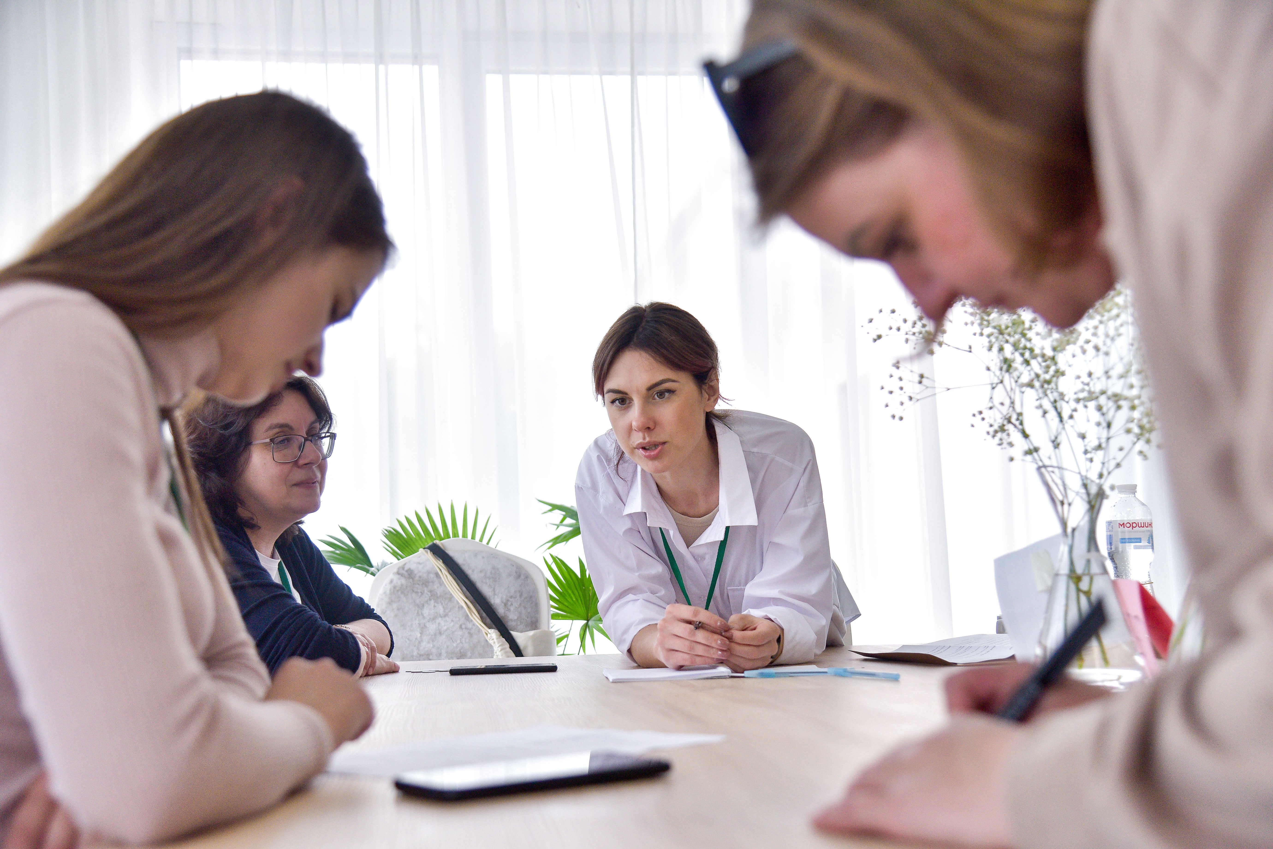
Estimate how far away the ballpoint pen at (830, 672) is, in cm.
160.9
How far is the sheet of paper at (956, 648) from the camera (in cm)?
186.3
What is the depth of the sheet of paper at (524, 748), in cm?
95.9
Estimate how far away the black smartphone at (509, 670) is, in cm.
190.6
